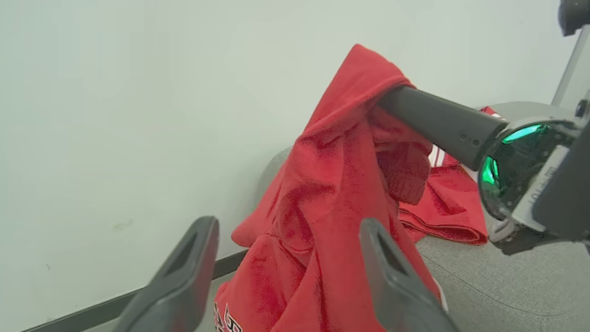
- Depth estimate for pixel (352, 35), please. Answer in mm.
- It's 780 mm away.
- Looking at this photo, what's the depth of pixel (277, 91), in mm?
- About 721 mm from the camera.
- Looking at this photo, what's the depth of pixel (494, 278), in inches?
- It's 16.0 in away.
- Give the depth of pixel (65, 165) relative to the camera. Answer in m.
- Somewhere near 0.531 m.
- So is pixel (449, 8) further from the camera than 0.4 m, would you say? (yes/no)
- Yes
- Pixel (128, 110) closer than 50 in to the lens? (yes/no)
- Yes
